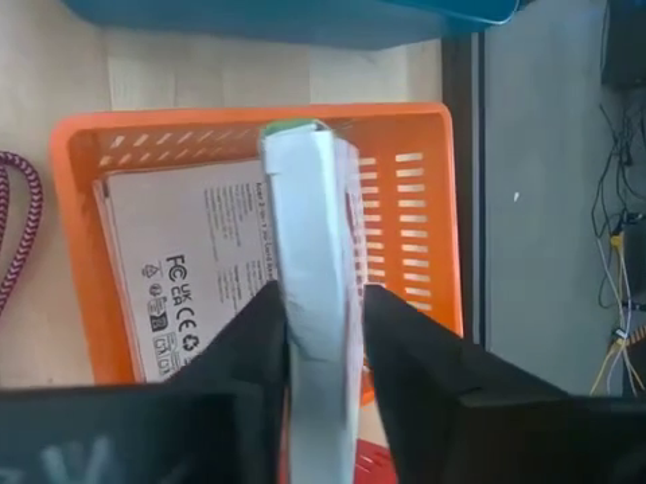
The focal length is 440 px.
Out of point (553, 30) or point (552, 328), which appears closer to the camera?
point (553, 30)

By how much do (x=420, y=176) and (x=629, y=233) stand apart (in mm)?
2840

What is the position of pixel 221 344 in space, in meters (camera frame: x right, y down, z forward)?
(-0.017, 0.017, 0.072)

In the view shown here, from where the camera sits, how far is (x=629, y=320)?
2.701 m

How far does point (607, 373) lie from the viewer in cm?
264.9

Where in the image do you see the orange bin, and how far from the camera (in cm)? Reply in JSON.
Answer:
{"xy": [77, 242], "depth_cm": 10.9}

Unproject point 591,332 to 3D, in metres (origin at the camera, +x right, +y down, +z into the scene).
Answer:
(1.446, 0.492, 2.476)

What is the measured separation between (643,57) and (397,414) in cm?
283.2

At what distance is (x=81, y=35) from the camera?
0.496 ft

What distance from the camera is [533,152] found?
78.61 inches

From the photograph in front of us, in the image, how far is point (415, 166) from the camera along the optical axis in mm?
199

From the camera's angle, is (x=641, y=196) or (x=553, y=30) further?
(x=641, y=196)

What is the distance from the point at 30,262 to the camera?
0.146 meters

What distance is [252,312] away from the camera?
8.5 cm

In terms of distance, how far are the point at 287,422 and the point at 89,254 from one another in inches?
2.69

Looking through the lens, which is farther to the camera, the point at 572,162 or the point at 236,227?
the point at 572,162

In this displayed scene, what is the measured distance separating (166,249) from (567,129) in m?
2.409

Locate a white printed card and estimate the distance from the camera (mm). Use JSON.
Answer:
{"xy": [307, 202], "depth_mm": 79}

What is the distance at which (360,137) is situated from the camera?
0.626ft
